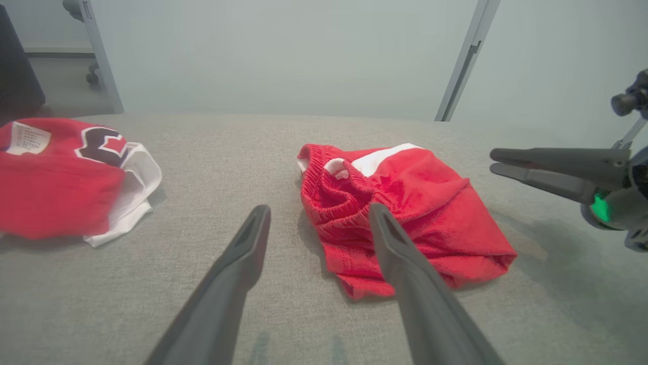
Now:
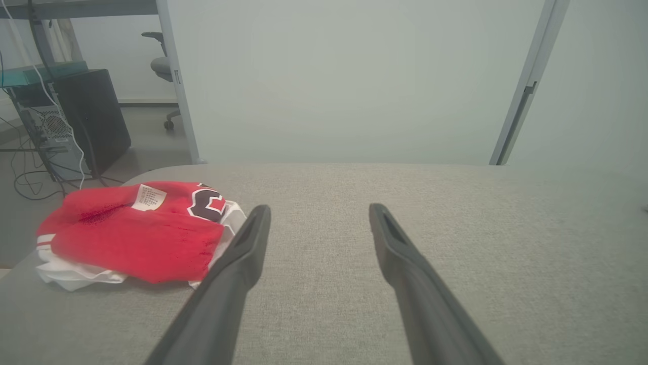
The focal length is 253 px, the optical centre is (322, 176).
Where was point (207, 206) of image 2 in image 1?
[101, 146]
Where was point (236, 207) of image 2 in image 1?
[140, 148]
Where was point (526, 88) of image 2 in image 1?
[471, 47]
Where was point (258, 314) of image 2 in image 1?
[169, 266]
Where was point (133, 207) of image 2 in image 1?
[8, 151]
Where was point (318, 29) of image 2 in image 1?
out of view
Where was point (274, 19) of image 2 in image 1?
out of view
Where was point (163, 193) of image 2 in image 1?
[46, 134]
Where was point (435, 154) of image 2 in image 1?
[383, 112]
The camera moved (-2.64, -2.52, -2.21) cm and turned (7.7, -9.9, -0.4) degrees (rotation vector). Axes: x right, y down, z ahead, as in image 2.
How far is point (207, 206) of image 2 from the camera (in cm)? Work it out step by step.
Match in image 1: (101, 146)
Lens distortion: too large to triangulate
Depth by eye ≈ 24.3 cm
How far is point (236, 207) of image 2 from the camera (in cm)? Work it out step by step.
Match in image 1: (140, 148)
Lens distortion: small
With the camera's turn undone = (140, 148) rotated by (-7.7, 9.9, 0.4) degrees = (200, 182)
Shift in x = 200 - 236 = -36 px
Pixels from centre = 200 - 322 = -122 px
Depth = (focal length * move right - pixels from centre * move ahead) / shift = (253 * (-2.64) - (-122) * (-2.21)) / (-36) = (-667.92 - 269.62) / (-36) = -937.54 / (-36) = 26.0 cm
